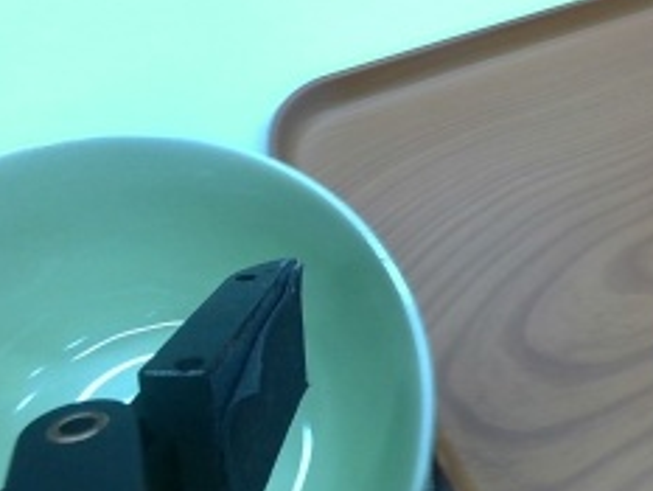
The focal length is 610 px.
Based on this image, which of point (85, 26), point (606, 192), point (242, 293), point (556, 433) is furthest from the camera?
point (85, 26)

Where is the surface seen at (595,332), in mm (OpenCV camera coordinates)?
(91, 29, 193)

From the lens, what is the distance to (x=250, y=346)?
8.1 cm

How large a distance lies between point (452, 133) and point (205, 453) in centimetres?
18.8

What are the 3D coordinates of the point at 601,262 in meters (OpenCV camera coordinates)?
(0.099, 0.006, 0.206)

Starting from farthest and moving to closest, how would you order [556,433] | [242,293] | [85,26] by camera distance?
[85,26] > [556,433] > [242,293]

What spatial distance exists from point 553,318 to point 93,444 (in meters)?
0.16

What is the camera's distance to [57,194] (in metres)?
0.15

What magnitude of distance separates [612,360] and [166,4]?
0.22 meters

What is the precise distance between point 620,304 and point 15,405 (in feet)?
0.60

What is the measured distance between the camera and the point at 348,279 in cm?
14.1

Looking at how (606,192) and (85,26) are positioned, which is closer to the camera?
(606,192)

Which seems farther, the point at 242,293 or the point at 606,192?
the point at 606,192

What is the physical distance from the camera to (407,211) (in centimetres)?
21.7

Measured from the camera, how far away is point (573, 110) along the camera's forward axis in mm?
243

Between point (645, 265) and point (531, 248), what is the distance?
0.04 m

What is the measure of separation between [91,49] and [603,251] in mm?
209

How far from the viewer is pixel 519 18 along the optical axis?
0.846 ft

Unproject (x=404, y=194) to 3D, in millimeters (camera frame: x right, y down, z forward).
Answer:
(29, -18, 221)

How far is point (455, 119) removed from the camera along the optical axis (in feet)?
0.79

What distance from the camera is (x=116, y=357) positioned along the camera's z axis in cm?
18.0

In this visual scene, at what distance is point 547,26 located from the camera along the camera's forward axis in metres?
0.26
